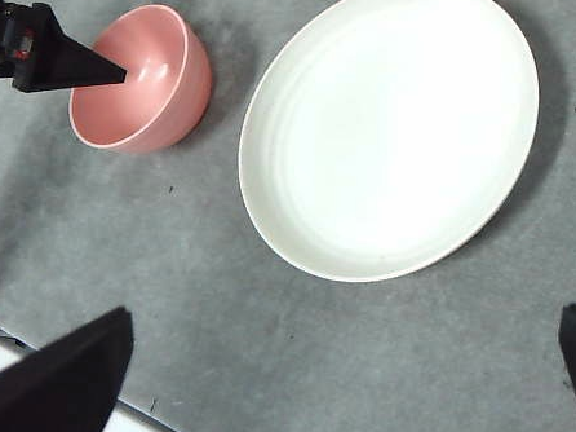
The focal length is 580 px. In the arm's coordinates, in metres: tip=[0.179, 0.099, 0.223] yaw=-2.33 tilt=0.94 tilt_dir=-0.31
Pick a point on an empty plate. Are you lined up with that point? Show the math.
Empty plate: at (388, 128)
Where the gripper would land if lowered straight down: (559, 405)
Offset right in the picture ≈ -0.078 m
Offset up in the picture ≈ 0.167 m
Picture right, in the arm's axes = (cos(yaw), sin(yaw)) = (cos(-2.33), sin(-2.33)) = (-0.688, -0.725)
Picture up, in the arm's axes = (-sin(yaw), cos(yaw)) = (0.725, -0.688)
Move = offset right · picture right + offset up · picture up = -0.078 · (-0.688, -0.725) + 0.167 · (0.725, -0.688) = (0.175, -0.058) m
New position = tip + move = (0.179, 0.099) + (0.175, -0.058) = (0.354, 0.041) m
Length of the move = √(0.175² + (-0.058)²) = 0.184 m
Lined up (within 0.02 m)? 0.184 ≥ 0.02, so no
